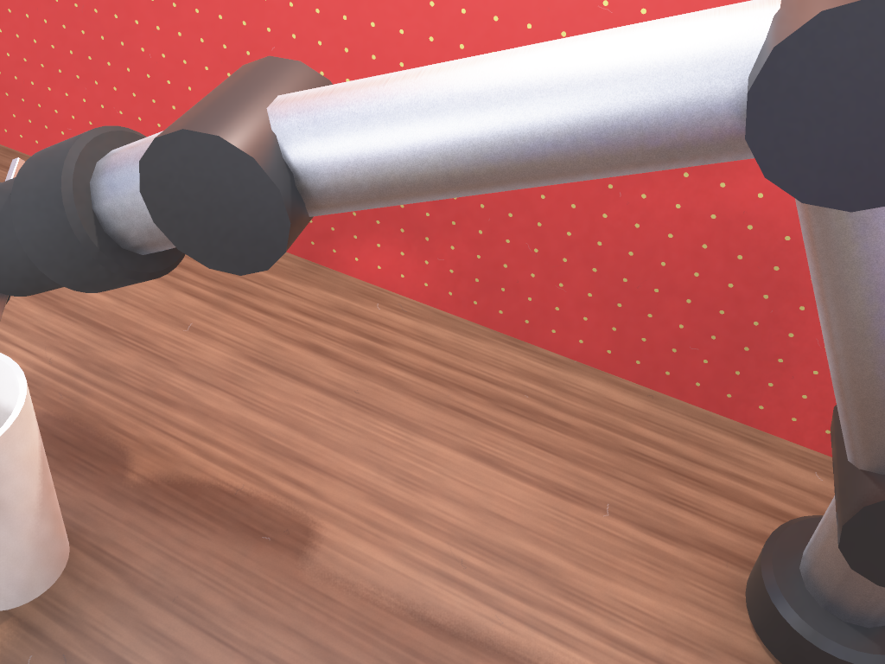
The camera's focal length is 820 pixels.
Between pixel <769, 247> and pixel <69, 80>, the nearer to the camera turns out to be pixel <769, 247>.
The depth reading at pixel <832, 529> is 355 mm.
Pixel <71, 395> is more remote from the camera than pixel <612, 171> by 238 mm.
